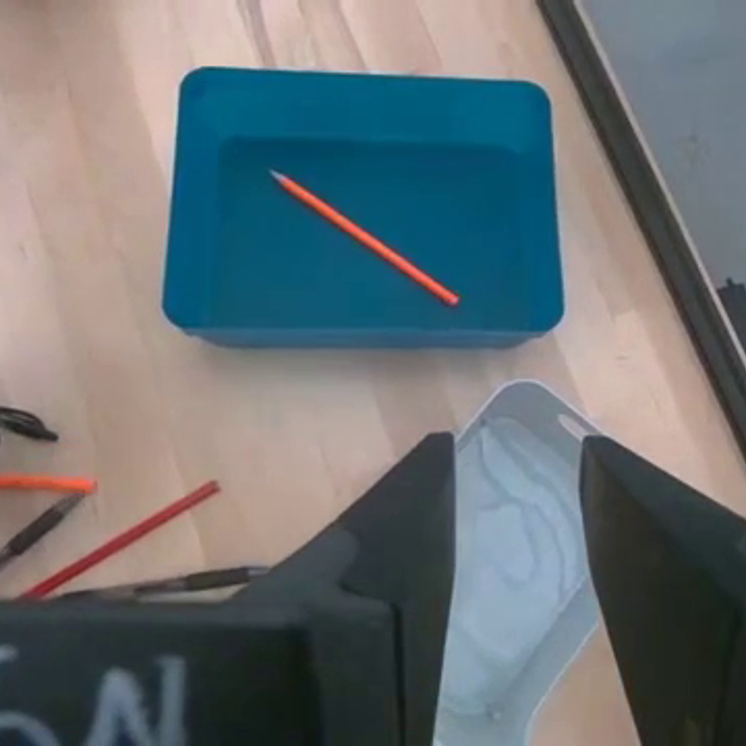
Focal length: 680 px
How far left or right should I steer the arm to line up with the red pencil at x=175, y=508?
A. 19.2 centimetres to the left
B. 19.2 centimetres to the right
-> A. 19.2 centimetres to the left
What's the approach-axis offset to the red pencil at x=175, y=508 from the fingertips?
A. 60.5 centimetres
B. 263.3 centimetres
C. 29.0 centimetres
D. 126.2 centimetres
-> C. 29.0 centimetres
